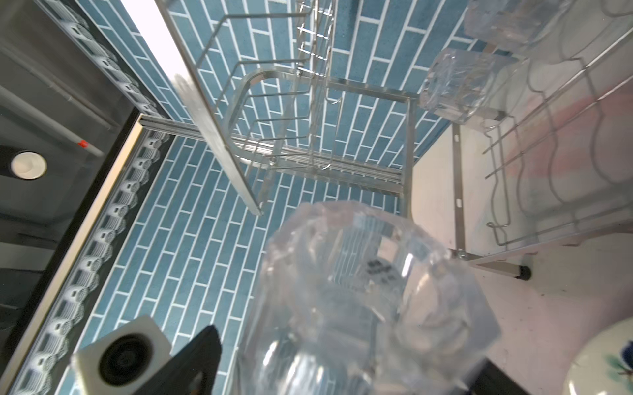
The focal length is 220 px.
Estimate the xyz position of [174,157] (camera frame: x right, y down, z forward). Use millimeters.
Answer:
(-514, -162, 777)

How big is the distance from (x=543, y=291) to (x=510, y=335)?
0.220 feet

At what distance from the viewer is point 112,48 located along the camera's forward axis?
1.799 ft

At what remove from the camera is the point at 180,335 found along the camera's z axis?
0.607 meters

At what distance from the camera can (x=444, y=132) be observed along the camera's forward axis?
53.5 centimetres

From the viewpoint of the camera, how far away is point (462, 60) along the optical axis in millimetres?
249

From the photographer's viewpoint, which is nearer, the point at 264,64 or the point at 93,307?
the point at 264,64

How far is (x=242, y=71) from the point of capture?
539mm

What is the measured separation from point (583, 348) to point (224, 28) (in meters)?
0.676

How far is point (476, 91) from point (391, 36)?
0.224 metres

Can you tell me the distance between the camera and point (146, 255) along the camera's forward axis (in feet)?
2.187

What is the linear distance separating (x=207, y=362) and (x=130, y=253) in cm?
78.5

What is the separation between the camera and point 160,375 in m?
0.068

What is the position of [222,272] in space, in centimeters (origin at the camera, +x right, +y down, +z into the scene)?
(-29.7, 18.3, 66.6)

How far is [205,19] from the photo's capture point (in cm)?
44.0

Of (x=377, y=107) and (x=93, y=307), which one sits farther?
(x=93, y=307)

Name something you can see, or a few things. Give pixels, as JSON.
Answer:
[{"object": "tumbler", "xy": [359, 300]}]
